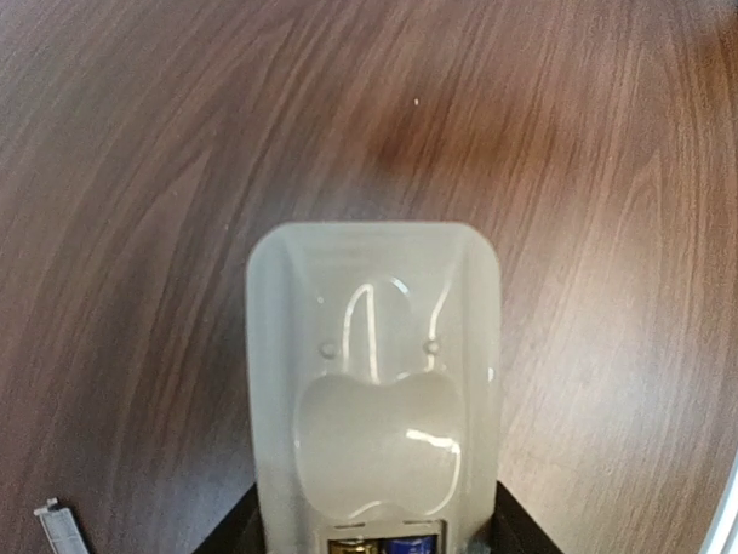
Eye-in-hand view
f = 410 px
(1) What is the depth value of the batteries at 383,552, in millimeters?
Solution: It's 64 mm away.
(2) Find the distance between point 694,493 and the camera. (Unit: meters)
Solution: About 0.117 m from the camera.
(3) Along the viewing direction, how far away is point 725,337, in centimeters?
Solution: Maybe 13.1 cm.
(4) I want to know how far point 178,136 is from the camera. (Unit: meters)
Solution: The camera is 0.163 m from point 178,136.
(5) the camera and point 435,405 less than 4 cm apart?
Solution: No
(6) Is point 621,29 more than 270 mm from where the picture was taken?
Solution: No
